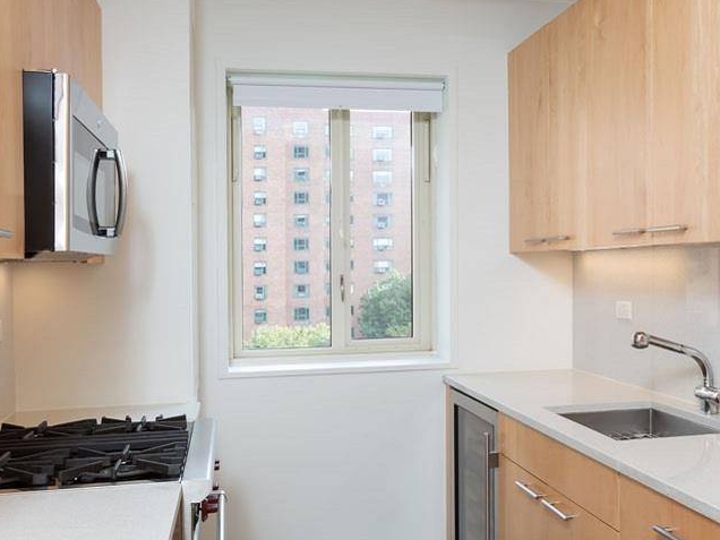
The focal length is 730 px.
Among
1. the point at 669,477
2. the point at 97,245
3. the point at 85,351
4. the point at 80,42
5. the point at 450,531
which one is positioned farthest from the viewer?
the point at 450,531

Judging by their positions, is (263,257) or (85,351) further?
(263,257)

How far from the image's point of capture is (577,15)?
257 cm

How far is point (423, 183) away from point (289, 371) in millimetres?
1084

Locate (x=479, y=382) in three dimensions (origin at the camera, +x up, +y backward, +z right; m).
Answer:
(-0.47, -3.06, 0.50)

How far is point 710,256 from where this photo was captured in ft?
7.76

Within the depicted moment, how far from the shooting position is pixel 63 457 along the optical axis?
190 centimetres

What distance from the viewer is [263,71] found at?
3169 millimetres

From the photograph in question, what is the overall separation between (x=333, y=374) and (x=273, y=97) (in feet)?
4.00

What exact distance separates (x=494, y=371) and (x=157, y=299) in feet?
4.92

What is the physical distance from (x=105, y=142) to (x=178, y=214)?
2.49ft

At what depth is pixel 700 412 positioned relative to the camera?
227 centimetres

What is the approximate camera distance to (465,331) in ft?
10.8

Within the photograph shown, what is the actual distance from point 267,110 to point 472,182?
98cm

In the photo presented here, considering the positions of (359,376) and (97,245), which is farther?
(359,376)

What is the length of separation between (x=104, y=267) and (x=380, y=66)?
1.43m

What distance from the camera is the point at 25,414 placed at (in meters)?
2.62

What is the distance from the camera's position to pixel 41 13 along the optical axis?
1.77 meters

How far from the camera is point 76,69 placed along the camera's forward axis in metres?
2.20

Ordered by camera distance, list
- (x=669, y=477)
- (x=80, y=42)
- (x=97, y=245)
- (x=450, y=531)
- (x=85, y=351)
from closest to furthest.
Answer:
(x=669, y=477) → (x=97, y=245) → (x=80, y=42) → (x=85, y=351) → (x=450, y=531)

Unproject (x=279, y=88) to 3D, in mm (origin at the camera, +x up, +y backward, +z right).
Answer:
(781, -3215, -345)

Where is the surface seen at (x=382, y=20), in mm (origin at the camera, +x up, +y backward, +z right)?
(1085, -3222, 99)
